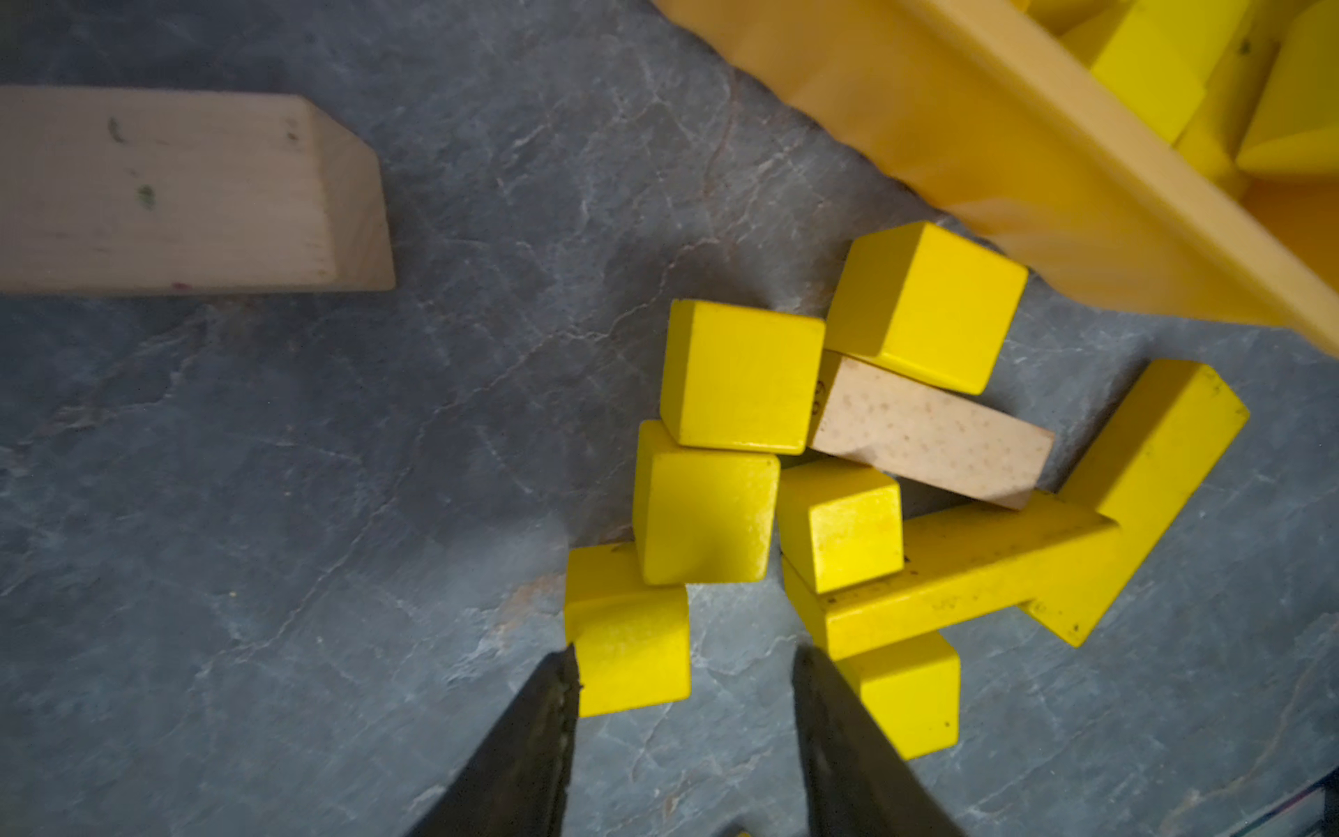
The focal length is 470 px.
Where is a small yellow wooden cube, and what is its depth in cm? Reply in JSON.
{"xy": [628, 637], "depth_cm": 11.1}
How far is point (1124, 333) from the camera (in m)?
0.16
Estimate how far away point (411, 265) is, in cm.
11.3
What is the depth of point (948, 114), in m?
0.08
